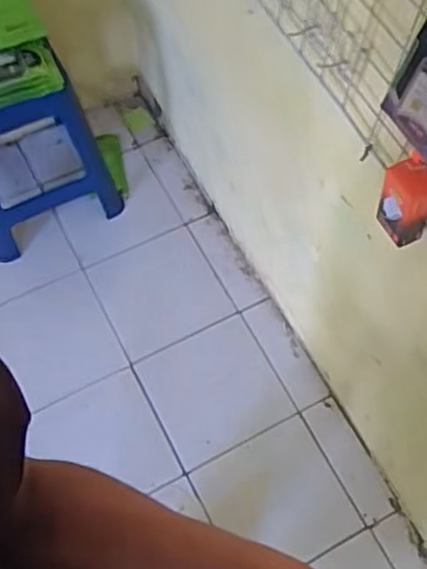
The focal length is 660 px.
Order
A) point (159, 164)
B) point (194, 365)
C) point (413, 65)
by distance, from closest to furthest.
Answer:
point (413, 65), point (194, 365), point (159, 164)

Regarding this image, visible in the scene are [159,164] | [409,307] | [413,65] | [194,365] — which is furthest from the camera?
[159,164]

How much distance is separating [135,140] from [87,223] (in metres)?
0.29

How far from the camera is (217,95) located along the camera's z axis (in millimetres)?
1543

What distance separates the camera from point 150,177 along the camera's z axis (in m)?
1.84

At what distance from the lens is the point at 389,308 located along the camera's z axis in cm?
108.1

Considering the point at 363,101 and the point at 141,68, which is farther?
the point at 141,68

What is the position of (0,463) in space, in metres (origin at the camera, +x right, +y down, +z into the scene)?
(-0.115, 0.098, 0.366)

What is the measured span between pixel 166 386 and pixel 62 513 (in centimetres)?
116.4

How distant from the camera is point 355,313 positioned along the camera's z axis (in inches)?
49.74

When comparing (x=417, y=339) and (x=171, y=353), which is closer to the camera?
(x=417, y=339)

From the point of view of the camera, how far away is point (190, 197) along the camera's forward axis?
5.836 feet

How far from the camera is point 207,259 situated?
1.70m

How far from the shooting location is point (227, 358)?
1.58m

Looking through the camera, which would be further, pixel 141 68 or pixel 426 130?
pixel 141 68

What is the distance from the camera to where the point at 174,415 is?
1541mm

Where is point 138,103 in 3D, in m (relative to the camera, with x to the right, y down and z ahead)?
(-0.208, -0.511, 1.901)

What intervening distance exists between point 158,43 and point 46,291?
68.9 cm

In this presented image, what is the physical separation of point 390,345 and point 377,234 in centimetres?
22.4

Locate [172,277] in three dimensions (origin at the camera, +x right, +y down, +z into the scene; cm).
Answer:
(-10.3, -1.6, 169.2)

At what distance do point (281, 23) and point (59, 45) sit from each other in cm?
95.4

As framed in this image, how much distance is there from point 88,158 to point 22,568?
4.489 feet

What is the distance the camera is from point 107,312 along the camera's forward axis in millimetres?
1675
